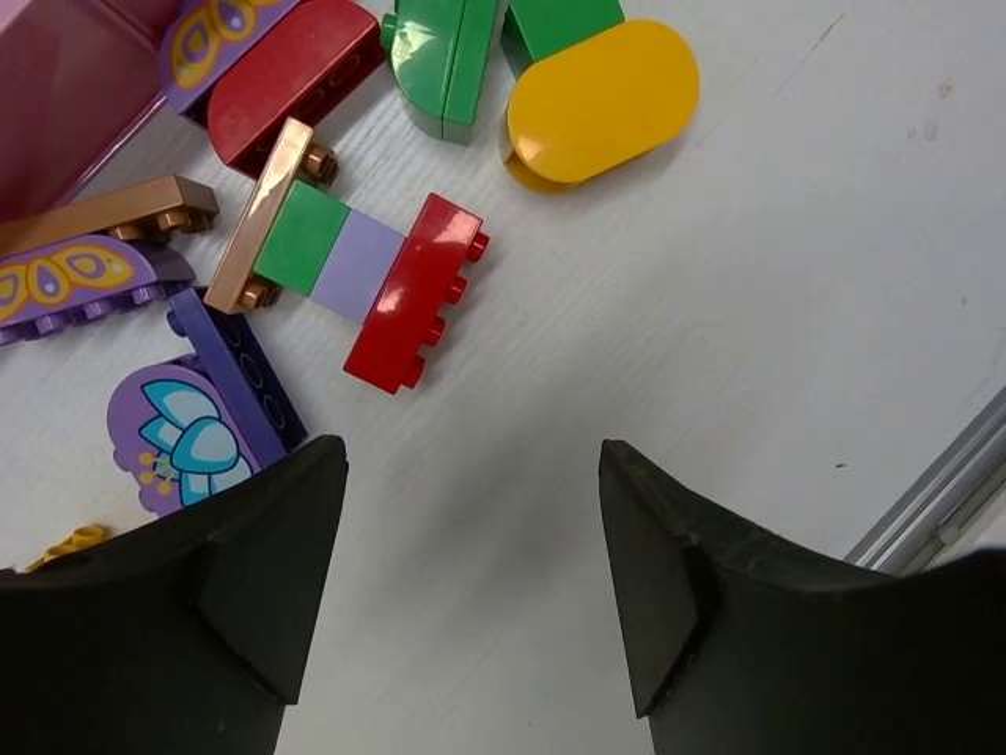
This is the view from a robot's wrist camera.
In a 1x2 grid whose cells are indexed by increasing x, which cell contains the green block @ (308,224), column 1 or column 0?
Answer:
column 0
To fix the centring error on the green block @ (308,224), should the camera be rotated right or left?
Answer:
left
